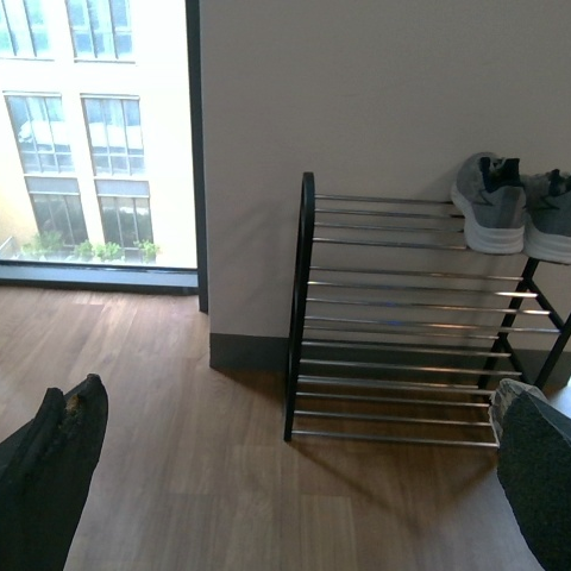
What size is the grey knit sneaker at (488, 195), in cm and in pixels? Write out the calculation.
Actual size ≈ 15.8 cm
Edge pixels: (488, 152), (488, 252)
Size in pixels = 252 − 152 = 100 px
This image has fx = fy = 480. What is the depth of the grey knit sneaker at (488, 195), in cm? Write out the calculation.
Distance from the camera = focal length × actual size ÷ size in pixels = 480 × 15.8 ÷ 100 = 75.8 cm
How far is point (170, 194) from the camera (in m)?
1.487
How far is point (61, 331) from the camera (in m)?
1.328
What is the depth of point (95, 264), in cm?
162.8
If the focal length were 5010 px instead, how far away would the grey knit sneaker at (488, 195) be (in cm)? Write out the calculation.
Distance from the camera = focal length × actual size ÷ size in pixels = 5010 × 15.8 ÷ 100 = 791.6 cm
